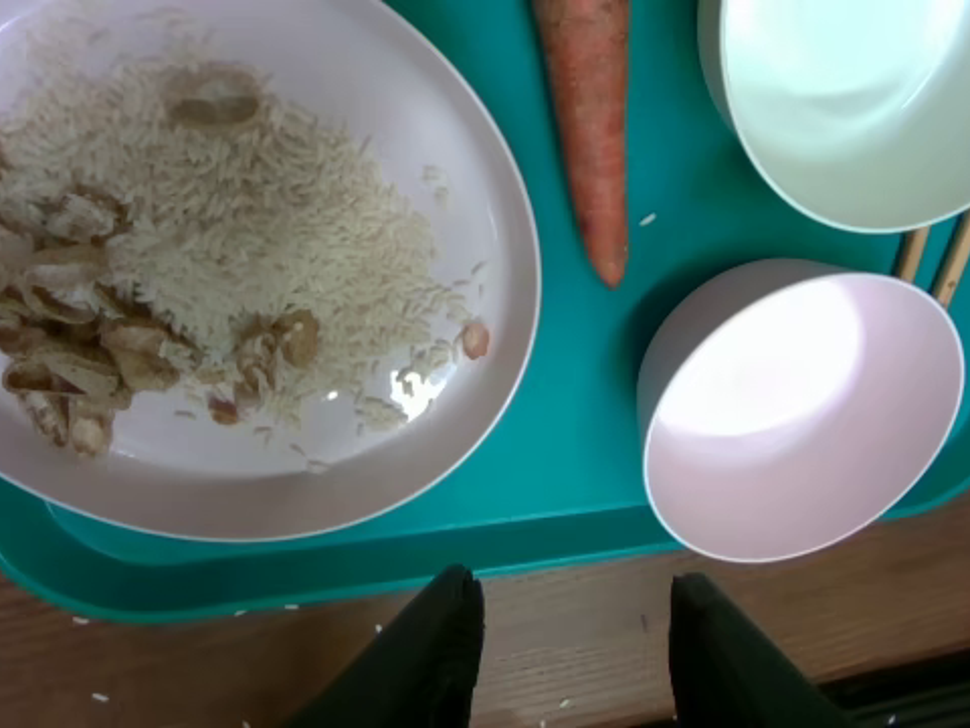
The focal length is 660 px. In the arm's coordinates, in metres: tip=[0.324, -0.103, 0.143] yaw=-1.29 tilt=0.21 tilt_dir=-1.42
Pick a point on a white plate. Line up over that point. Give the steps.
White plate: pixel (192, 482)
Going straight down, the gripper lands at: (486, 271)
Gap right in the image ≈ -0.108 m
Gap up in the image ≈ -0.072 m
Image right, in the arm's axes = (cos(yaw), sin(yaw)) = (cos(-1.29), sin(-1.29)) = (0.277, -0.961)
Image up, in the arm's axes = (-sin(yaw), cos(yaw)) = (0.961, 0.277)
Move = gap right × image right + gap up × image up = -0.108 × (0.277, -0.961) + (-0.072) × (0.961, 0.277) = (-0.099, 0.084) m
Target = tip + move = (0.324, -0.103) + (-0.099, 0.084) = (0.225, -0.019) m
Distance to move = √((-0.099)² + 0.084²) = 0.130 m
Lined up before moving (within 0.02 m)? 0.130 ≥ 0.02, so no
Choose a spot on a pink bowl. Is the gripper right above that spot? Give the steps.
Pink bowl: pixel (803, 375)
Going straight down, the gripper lands at: (486, 271)
Gap right in the image ≈ 0.127 m
Gap up in the image ≈ -0.054 m
Image right, in the arm's axes = (cos(yaw), sin(yaw)) = (cos(-1.29), sin(-1.29)) = (0.277, -0.961)
Image up, in the arm's axes = (-sin(yaw), cos(yaw)) = (0.961, 0.277)
Move = gap right × image right + gap up × image up = 0.127 × (0.277, -0.961) + (-0.054) × (0.961, 0.277) = (-0.017, -0.137) m
Target = tip + move = (0.324, -0.103) + (-0.017, -0.137) = (0.307, -0.240) m
Distance to move = √((-0.017)² + (-0.137)²) = 0.138 m
Lined up (within 0.02 m)? 0.138 ≥ 0.02, so no
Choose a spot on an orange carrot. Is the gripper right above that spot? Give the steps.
Orange carrot: pixel (587, 29)
Going straight down, the gripper lands at: (486, 271)
Gap right in the image ≈ 0.028 m
Gap up in the image ≈ 0.072 m
Image right, in the arm's axes = (cos(yaw), sin(yaw)) = (cos(-1.29), sin(-1.29)) = (0.277, -0.961)
Image up, in the arm's axes = (-sin(yaw), cos(yaw)) = (0.961, 0.277)
Move = gap right × image right + gap up × image up = 0.028 × (0.277, -0.961) + 0.072 × (0.961, 0.277) = (0.077, -0.007) m
Target = tip + move = (0.324, -0.103) + (0.077, -0.007) = (0.401, -0.110) m
Distance to move = √(0.077² + (-0.007)²) = 0.077 m
Lined up (within 0.02 m)? 0.077 ≥ 0.02, so no
